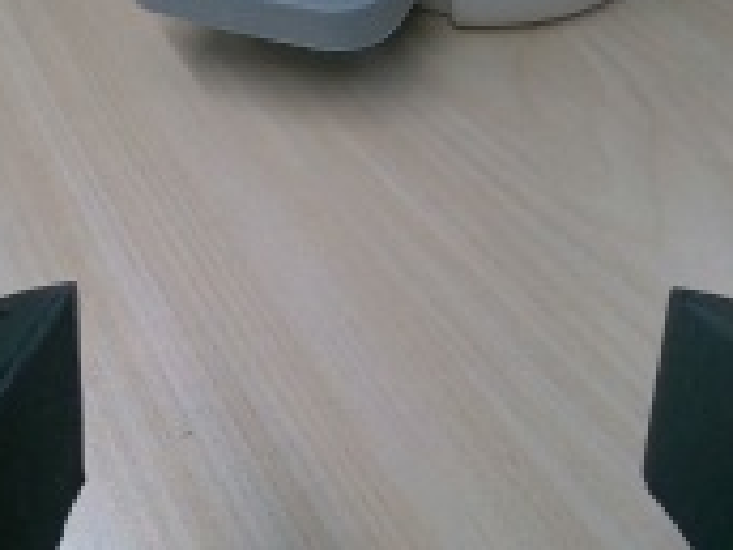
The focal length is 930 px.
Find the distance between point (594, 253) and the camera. 18.2 cm
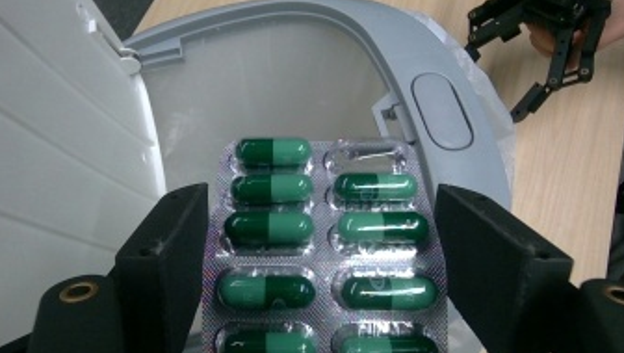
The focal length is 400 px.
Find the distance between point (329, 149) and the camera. 10.2 cm
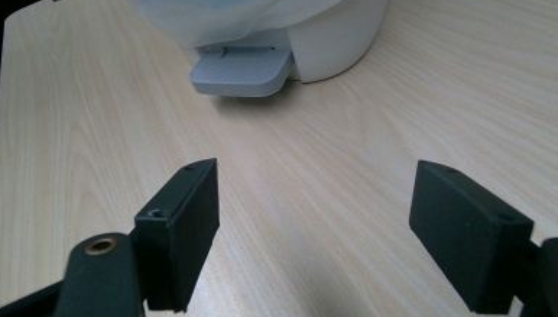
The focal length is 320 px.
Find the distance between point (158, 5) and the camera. 19.3 cm
